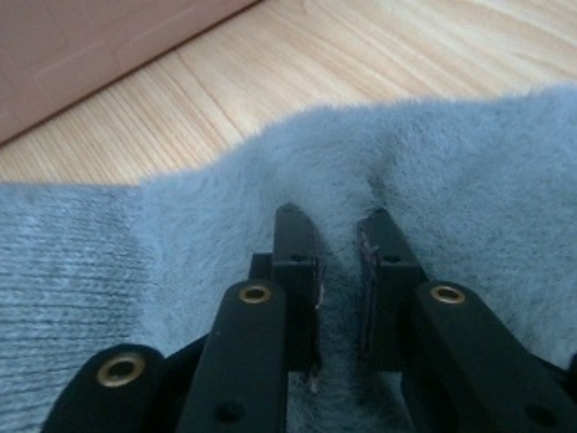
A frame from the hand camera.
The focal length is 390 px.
**Estimate how far from the lens the surface at (305,69) is. [millimetres] Reply in plain English.**
The surface at (305,69) is at a depth of 170 millimeters.

**Camera distance of the surface at (347,293) in millimetres? Reply in plain English.**
The distance between the lens and the surface at (347,293) is 90 millimeters.

**Is the distance from the camera to the surface at (255,358) greater than the distance to the surface at (186,127)? Reply YES or NO.**
NO

**Out of the surface at (274,377) and the surface at (222,91), which one is the farther away? Reply in plain English.**
Checking the surface at (274,377) against the surface at (222,91), the farther from the camera turns out to be the surface at (222,91).

**Would the surface at (204,128) be more than 90 millimeters from the camera in this shot? Reply YES or NO.**
YES

